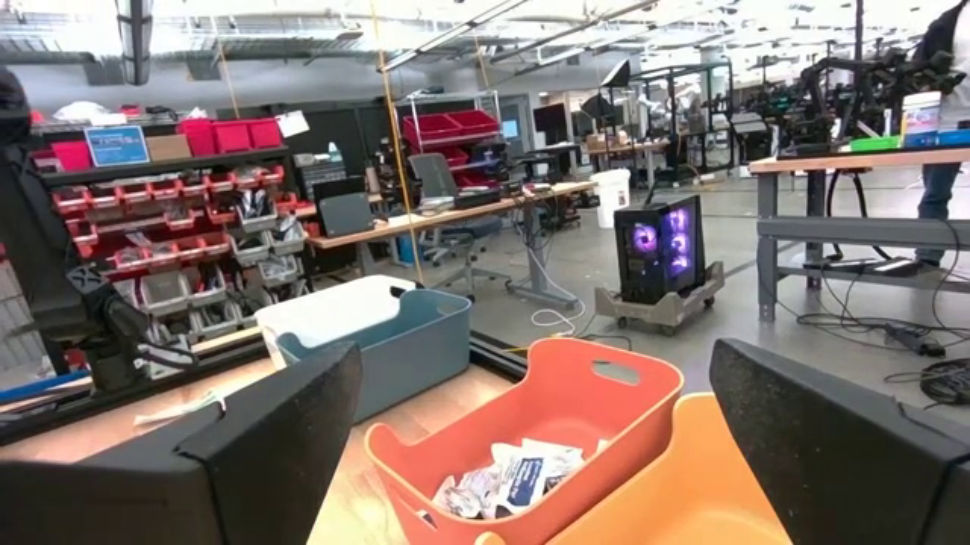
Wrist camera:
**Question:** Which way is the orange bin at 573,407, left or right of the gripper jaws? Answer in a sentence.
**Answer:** Compared with the jaws, the orange bin at 573,407 is off to the right.

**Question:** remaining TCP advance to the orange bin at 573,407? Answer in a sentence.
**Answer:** Depth-wise, along the approach, the orange bin at 573,407 lies in front of the fingers by 27.4 cm.

